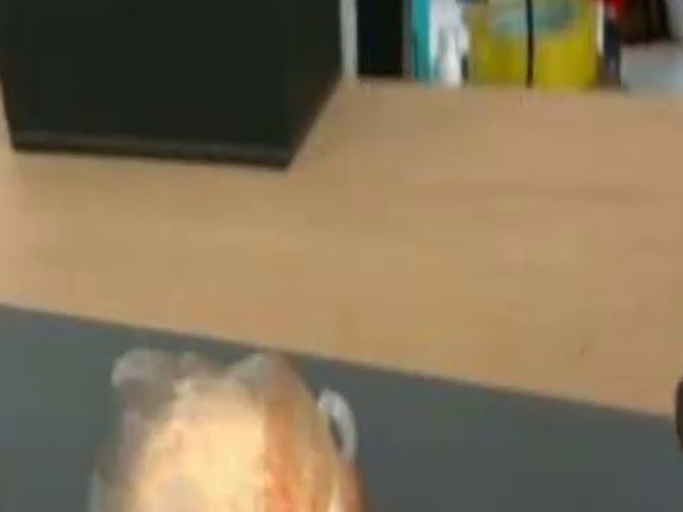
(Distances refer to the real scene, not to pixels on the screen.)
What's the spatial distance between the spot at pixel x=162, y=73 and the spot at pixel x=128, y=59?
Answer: 2 cm
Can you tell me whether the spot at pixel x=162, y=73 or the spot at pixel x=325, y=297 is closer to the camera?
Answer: the spot at pixel x=325, y=297
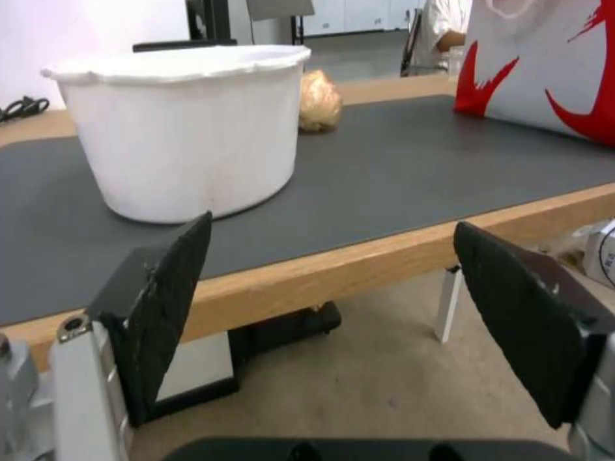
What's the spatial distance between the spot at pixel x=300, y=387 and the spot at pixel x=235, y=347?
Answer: 26 cm
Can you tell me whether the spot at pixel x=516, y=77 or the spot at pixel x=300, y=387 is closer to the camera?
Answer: the spot at pixel x=516, y=77
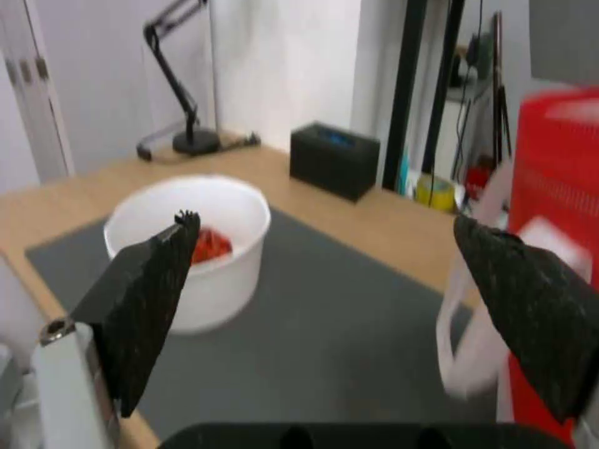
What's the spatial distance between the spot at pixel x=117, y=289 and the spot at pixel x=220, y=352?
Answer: 34 cm
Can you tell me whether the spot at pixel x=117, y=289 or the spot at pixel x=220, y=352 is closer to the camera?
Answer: the spot at pixel x=117, y=289
